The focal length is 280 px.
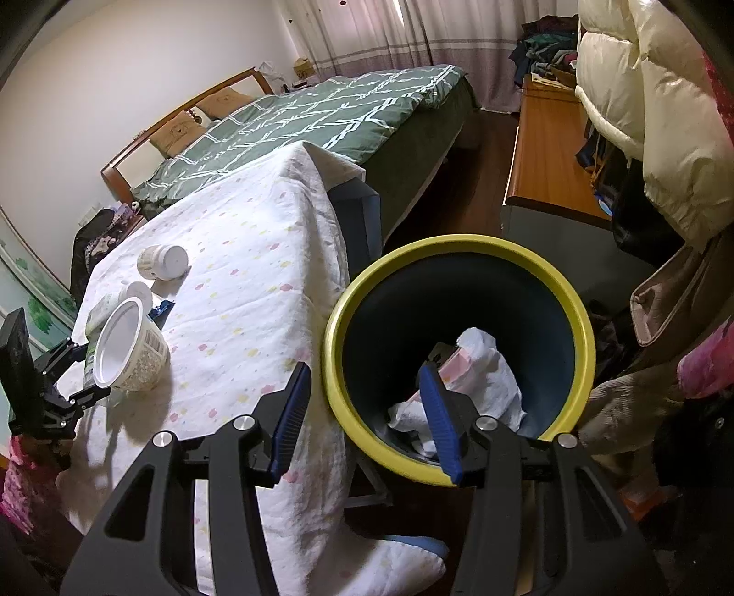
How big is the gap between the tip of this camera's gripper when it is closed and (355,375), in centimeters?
12.8

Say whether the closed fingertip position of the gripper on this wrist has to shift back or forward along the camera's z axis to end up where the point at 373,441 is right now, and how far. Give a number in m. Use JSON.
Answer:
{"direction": "forward", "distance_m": 0.048}

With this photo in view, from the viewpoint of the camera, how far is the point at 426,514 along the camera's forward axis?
0.636 metres

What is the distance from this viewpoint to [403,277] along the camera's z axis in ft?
0.947

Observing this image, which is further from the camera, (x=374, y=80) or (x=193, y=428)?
(x=374, y=80)

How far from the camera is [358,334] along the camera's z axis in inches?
10.56

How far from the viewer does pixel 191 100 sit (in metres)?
1.739

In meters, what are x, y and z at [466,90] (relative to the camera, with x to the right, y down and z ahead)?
(0.684, -1.402, 1.399)

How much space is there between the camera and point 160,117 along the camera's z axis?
1597 mm

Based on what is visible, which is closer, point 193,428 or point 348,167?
point 193,428

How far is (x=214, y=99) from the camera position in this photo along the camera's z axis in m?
1.836

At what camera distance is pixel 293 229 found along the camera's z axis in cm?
27.1

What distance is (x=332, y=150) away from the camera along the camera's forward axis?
75.7 centimetres

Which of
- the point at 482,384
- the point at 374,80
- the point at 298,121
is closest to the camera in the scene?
the point at 482,384

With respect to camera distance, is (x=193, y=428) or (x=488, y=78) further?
(x=488, y=78)

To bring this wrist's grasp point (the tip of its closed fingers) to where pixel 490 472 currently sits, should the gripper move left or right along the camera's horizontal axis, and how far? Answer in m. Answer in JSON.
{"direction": "right", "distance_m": 0.030}

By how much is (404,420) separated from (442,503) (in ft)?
2.054

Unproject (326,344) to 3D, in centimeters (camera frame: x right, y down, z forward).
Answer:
(-3.1, 3.7, 23.5)

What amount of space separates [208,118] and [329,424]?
9.274ft

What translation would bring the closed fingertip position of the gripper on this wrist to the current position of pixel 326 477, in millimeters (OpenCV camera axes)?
(-26, 83, 32)

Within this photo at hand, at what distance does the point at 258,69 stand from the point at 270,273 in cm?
327.7

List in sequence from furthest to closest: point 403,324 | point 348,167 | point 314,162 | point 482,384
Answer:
point 348,167 → point 314,162 → point 403,324 → point 482,384

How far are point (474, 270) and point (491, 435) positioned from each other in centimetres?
23.6

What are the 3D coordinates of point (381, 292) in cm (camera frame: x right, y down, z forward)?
(1.8, -0.8, 28.4)

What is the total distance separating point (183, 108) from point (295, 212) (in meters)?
2.671

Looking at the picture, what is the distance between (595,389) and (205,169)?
1.775 metres

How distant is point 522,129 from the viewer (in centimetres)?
64.7
